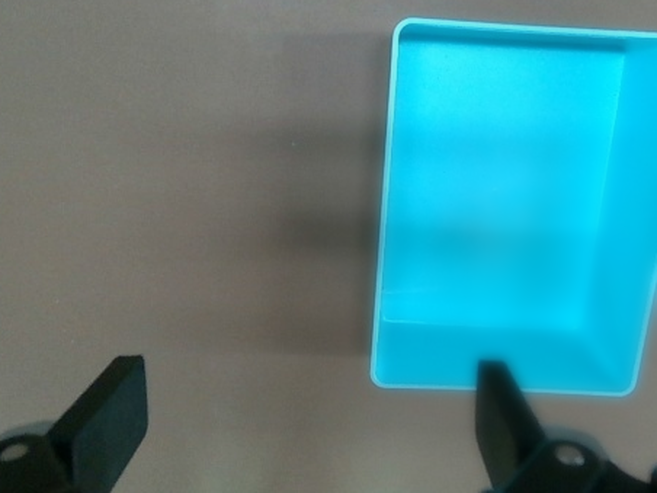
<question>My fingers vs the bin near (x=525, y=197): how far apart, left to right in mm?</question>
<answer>right 187</answer>
